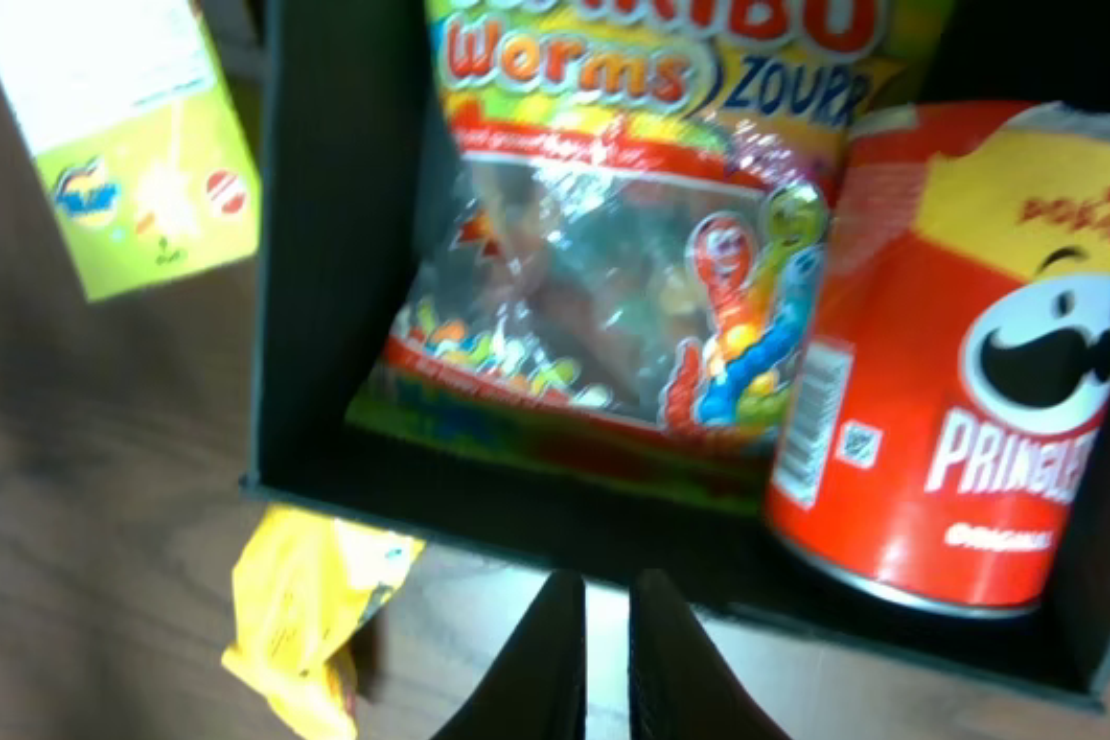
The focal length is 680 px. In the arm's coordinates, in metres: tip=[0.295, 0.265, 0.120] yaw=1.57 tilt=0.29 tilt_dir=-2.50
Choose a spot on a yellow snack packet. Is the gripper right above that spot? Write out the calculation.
Yellow snack packet: at (320, 571)
Where the gripper would land: (661, 433)
Offset right in the image ≈ -0.115 m
Offset up in the image ≈ -0.061 m
Image right, in the arm's axes = (cos(yaw), sin(yaw)) = (cos(1.57), sin(1.57)) = (0.001, 1.000)
Image up, in the arm's axes = (-sin(yaw), cos(yaw)) = (-1.000, 0.001)
Move = offset right × image right + offset up × image up = -0.115 × (0.001, 1.000) + (-0.061) × (-1.000, 0.001) = (0.061, -0.115) m
Target = tip + move = (0.295, 0.265) + (0.061, -0.115) = (0.356, 0.150) m
Distance to move = √(0.061² + (-0.115)²) = 0.130 m
Lined up (within 0.02 m)? 0.130 ≥ 0.02, so no
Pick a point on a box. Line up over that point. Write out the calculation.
Box: at (352, 124)
Where the gripper would land: (661, 433)
Offset right in the image ≈ -0.074 m
Offset up in the image ≈ 0.079 m
Image right, in the arm's axes = (cos(yaw), sin(yaw)) = (cos(1.57), sin(1.57)) = (0.001, 1.000)
Image up, in the arm's axes = (-sin(yaw), cos(yaw)) = (-1.000, 0.001)
Move = offset right × image right + offset up × image up = -0.074 × (0.001, 1.000) + 0.079 × (-1.000, 0.001) = (-0.079, -0.074) m
Target = tip + move = (0.295, 0.265) + (-0.079, -0.074) = (0.216, 0.191) m
Distance to move = √((-0.079)² + (-0.074)²) = 0.108 m
Lined up already (within 0.02 m)? 0.108 ≥ 0.02, so no
